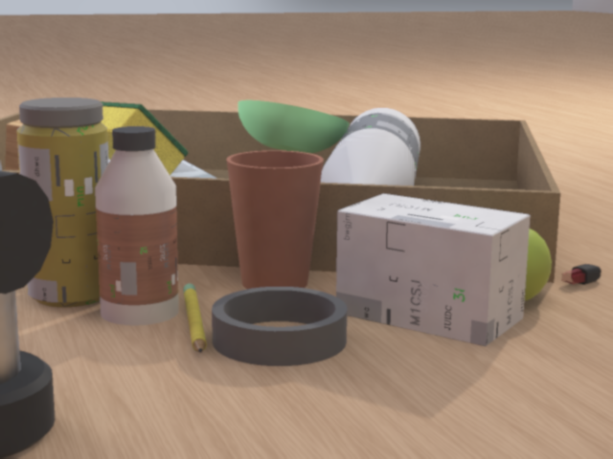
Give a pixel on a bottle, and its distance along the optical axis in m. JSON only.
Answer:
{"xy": [137, 232], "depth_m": 0.696}

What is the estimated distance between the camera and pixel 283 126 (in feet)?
3.36

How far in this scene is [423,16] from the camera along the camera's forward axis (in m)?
5.23

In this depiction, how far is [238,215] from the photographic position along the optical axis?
0.78 metres

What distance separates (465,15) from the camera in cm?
538.3

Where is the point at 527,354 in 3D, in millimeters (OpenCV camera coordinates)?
(146, 83, 666)

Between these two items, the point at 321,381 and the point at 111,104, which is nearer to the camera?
the point at 321,381

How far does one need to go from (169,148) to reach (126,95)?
1003mm

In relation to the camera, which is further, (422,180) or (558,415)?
(422,180)

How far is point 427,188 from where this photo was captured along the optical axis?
81.3cm

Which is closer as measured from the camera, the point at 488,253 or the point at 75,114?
the point at 488,253

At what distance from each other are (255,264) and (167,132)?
0.28m

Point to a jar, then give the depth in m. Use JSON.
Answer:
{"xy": [70, 184], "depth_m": 0.720}

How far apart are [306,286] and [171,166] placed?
272mm

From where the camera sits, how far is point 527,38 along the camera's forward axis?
3667 mm

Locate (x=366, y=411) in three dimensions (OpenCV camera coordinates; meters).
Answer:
(0.034, 0.105, 0.578)

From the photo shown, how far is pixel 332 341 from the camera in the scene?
2.152 feet

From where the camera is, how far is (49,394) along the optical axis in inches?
21.22

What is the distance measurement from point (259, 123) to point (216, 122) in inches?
8.04
